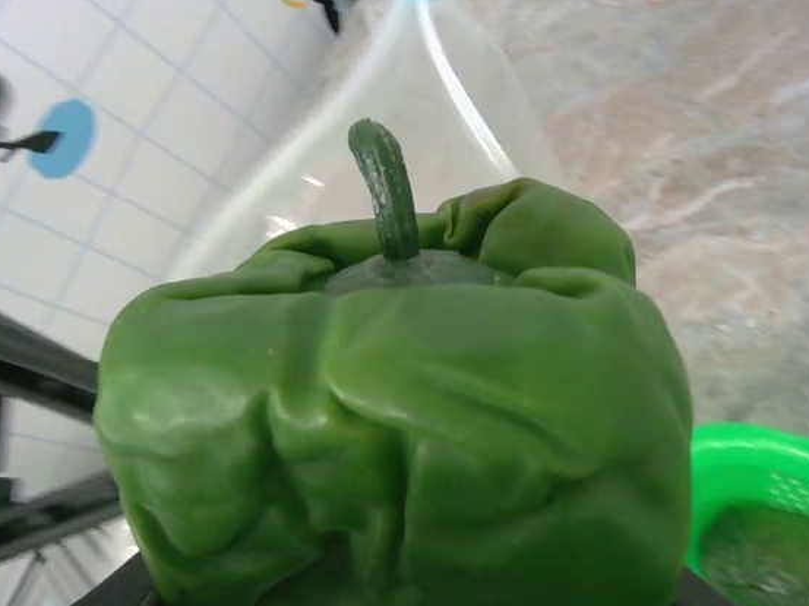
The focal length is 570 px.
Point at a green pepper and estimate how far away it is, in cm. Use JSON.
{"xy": [439, 463], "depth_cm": 5.7}
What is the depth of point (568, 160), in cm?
47.0
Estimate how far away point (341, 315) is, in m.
0.064
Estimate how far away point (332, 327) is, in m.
0.063
